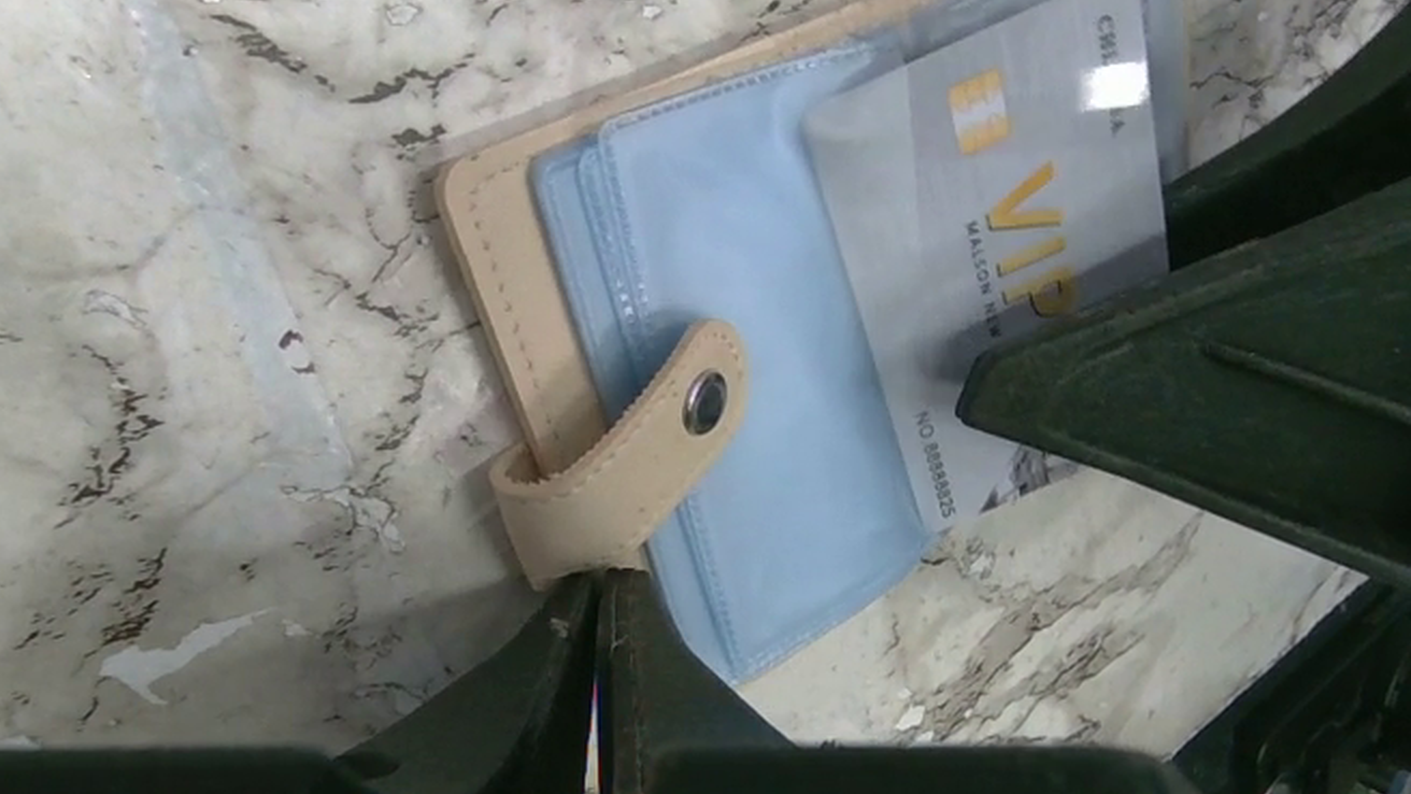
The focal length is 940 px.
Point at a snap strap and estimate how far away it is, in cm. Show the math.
Pixel: (581, 515)
Edges: (515, 546), (747, 391)
Span in the image = √((747 - 515)² + (546 - 391)²) = 279 px
Physical span ≈ 4.2 cm
Distance from the camera = focal length · physical span / span in the image = 940 · 4.2 / 279 = 14.2 cm
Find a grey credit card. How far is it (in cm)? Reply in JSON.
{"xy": [988, 149], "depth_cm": 15.4}
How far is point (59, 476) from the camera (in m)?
0.108
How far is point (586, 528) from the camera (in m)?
0.132
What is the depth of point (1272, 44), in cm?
21.8
